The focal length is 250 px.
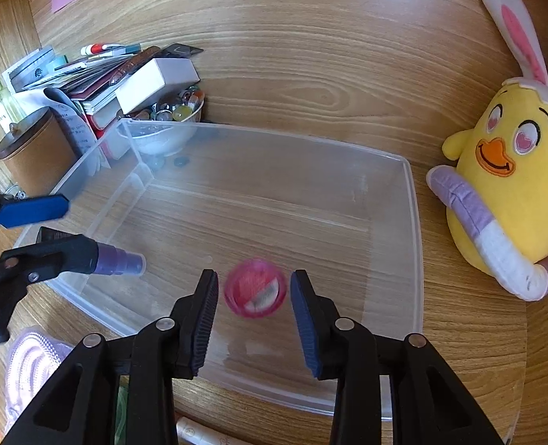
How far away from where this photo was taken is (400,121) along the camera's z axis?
9.20 inches

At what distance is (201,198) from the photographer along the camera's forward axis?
229 millimetres

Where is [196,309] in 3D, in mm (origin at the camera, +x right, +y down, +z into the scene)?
(-28, 32, 84)

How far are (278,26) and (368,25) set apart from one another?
89mm

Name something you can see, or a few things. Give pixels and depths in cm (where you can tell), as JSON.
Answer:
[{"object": "yellow chick plush", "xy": [514, 175]}, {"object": "blurred pink round case", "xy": [254, 292], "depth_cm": 16.7}, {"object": "clear bin", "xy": [413, 231]}]

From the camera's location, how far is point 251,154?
0.628 ft

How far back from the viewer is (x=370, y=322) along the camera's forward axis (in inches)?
6.29

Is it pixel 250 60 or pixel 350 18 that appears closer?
pixel 350 18

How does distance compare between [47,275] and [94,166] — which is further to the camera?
[94,166]

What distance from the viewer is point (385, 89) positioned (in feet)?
0.696

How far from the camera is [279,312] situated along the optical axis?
0.167m

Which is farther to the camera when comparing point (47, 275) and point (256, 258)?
point (256, 258)

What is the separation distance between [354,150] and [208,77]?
7.99 inches

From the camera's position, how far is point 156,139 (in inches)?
8.18

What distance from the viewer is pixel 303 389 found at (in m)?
0.134

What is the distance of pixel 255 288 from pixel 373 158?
4.88 inches

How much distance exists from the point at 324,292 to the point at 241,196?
0.115m

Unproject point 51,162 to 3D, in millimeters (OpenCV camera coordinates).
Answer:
(-248, -68, 189)
